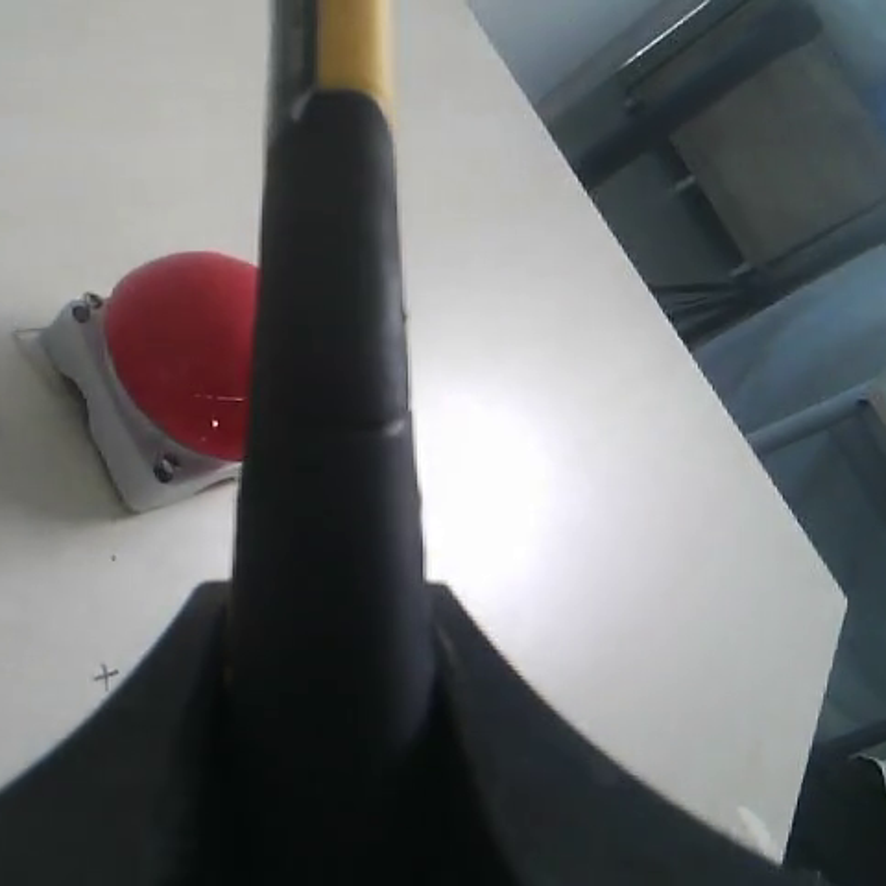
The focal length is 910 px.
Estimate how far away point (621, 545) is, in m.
0.611
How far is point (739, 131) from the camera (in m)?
3.153
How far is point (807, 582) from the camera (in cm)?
81.2
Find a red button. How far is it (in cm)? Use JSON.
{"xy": [181, 312], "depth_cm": 33.2}
